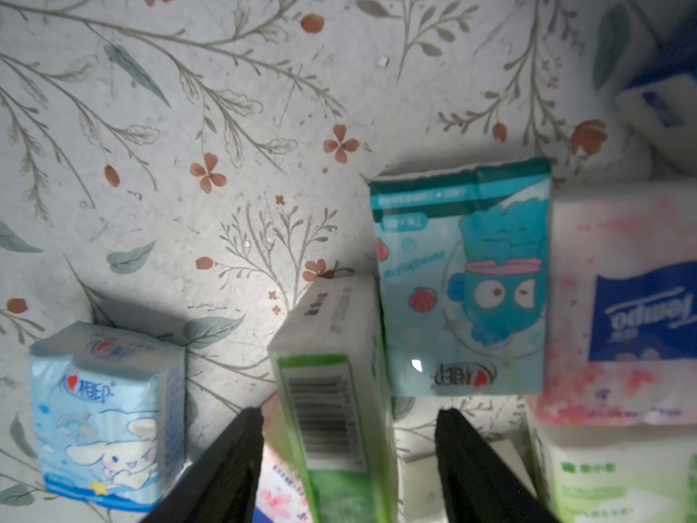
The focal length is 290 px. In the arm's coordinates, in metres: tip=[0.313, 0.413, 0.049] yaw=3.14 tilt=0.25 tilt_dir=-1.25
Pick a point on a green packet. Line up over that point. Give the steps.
Green packet: at (332, 362)
Going straight down, the gripper lands at: (354, 423)
Error right in the image ≈ -0.005 m
Error up in the image ≈ 0.029 m
Image right, in the arm's axes = (cos(yaw), sin(yaw)) = (cos(3.14), sin(3.14)) = (-1.000, 0.002)
Image up, in the arm's axes = (-sin(yaw), cos(yaw)) = (-0.002, -1.000)
Move = error right * image right + error up * image up = -0.005 * (-1.000, 0.002) + 0.029 * (-0.002, -1.000) = (0.005, -0.029) m
Goal = tip + move = (0.313, 0.413) + (0.005, -0.029) = (0.318, 0.384) m
Length of the move = sqrt(0.005^2 + (-0.029)^2) = 0.029 m
Lined up before the move (within 0.02 m)? 0.029 >= 0.02, so no
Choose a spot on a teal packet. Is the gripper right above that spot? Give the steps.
Teal packet: at (463, 280)
Going straight down, the gripper lands at: (354, 423)
Error right in the image ≈ 0.034 m
Error up in the image ≈ 0.043 m
Image right, in the arm's axes = (cos(yaw), sin(yaw)) = (cos(3.14), sin(3.14)) = (-1.000, 0.002)
Image up, in the arm's axes = (-sin(yaw), cos(yaw)) = (-0.002, -1.000)
Move = error right * image right + error up * image up = 0.034 * (-1.000, 0.002) + 0.043 * (-0.002, -1.000) = (-0.034, -0.043) m
Goal = tip + move = (0.313, 0.413) + (-0.034, -0.043) = (0.279, 0.370) m
Length of the move = sqrt((-0.034)^2 + (-0.043)^2) = 0.055 m
Lined up (within 0.02 m)? 0.055 >= 0.02, so no
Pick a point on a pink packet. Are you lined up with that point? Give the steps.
Pink packet: at (644, 308)
Going straight down, the gripper lands at: (354, 423)
Error right in the image ≈ 0.088 m
Error up in the image ≈ 0.036 m
Image right, in the arm's axes = (cos(yaw), sin(yaw)) = (cos(3.14), sin(3.14)) = (-1.000, 0.002)
Image up, in the arm's axes = (-sin(yaw), cos(yaw)) = (-0.002, -1.000)
Move = error right * image right + error up * image up = 0.088 * (-1.000, 0.002) + 0.036 * (-0.002, -1.000) = (-0.088, -0.036) m
Goal = tip + move = (0.313, 0.413) + (-0.088, -0.036) = (0.225, 0.377) m
Length of the move = sqrt((-0.088)^2 + (-0.036)^2) = 0.095 m
Lined up (within 0.02 m)? 0.095 >= 0.02, so no
